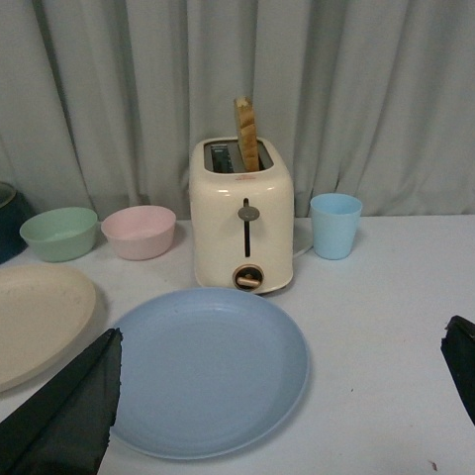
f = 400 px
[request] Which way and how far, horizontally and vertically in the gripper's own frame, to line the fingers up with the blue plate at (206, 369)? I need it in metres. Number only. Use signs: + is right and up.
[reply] (-0.039, -0.258)
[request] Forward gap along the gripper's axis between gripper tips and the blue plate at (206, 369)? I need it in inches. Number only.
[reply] 8.7
